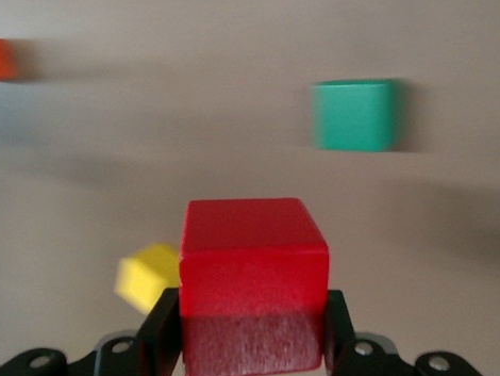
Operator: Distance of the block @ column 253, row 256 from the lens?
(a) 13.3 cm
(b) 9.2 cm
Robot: a
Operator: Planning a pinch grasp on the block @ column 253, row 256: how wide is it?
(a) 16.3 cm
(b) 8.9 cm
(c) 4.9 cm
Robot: c
